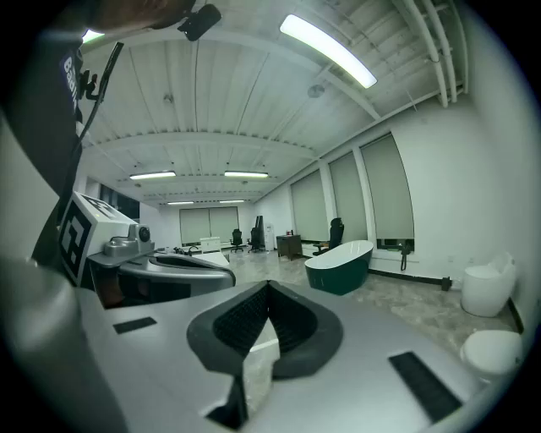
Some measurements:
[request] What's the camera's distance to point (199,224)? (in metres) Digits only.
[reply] 4.774
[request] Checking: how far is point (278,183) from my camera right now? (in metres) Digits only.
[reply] 4.542
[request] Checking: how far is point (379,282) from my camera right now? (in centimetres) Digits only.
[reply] 156.5
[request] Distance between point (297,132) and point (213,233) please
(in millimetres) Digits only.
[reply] 4652
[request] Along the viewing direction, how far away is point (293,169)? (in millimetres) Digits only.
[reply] 3719
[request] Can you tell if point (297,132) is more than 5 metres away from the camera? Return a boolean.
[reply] false
